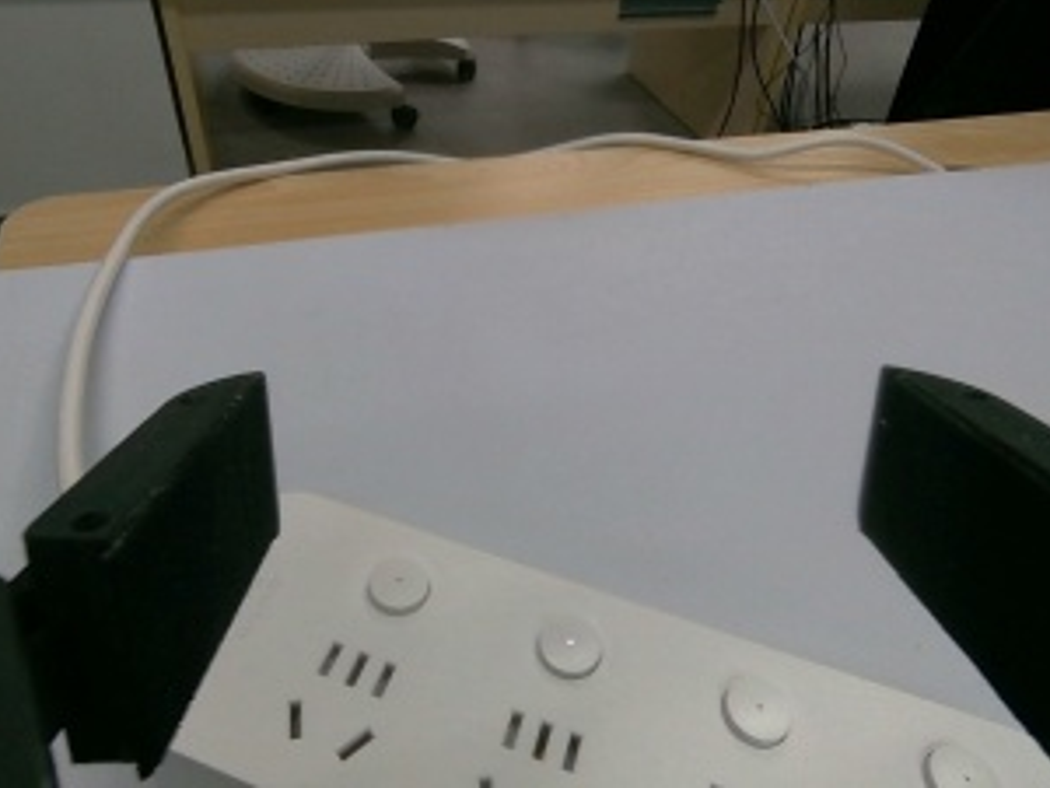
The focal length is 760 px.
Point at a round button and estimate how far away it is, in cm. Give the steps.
Position in the image: (572, 646)
Endpoints: (540, 647), (600, 647)
Size in the image = 600 - 540 = 60 px
True size ~ 1.3 cm
Depth = focal length * true size / size in the image = 760 * 1.3 / 60 = 16.5 cm
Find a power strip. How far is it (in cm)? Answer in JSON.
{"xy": [428, 667], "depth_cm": 16.5}
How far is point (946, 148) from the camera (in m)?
0.494
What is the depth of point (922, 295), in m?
0.337
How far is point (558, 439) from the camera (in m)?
0.260
